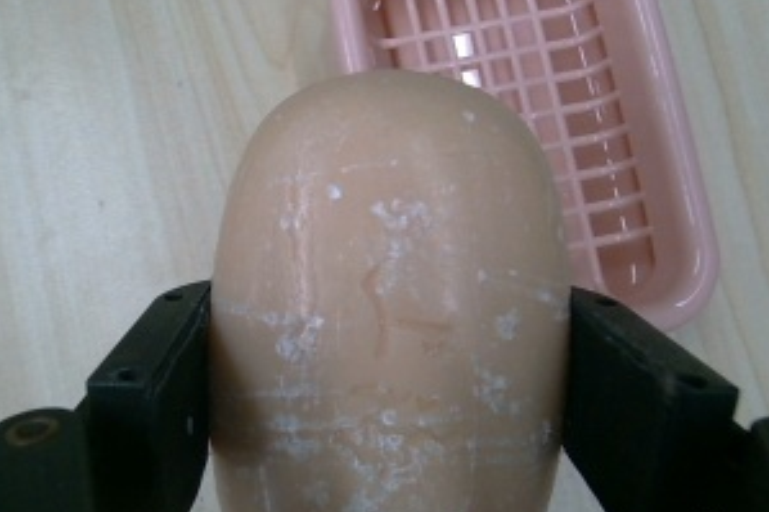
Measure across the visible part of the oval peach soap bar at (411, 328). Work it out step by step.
Actual size ~ 5.0 cm
Edges: (212, 328), (567, 328)
Size in the image = 567 - 212 = 355 px
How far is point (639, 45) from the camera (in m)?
0.147
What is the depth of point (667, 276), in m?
0.146
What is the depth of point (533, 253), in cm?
7.5
